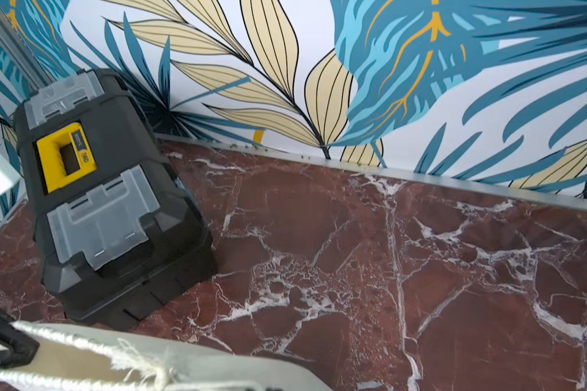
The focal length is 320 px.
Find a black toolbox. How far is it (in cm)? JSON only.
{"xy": [121, 233], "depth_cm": 39.0}
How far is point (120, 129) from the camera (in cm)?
49.1
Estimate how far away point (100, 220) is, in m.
0.402
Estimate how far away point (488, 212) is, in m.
0.540
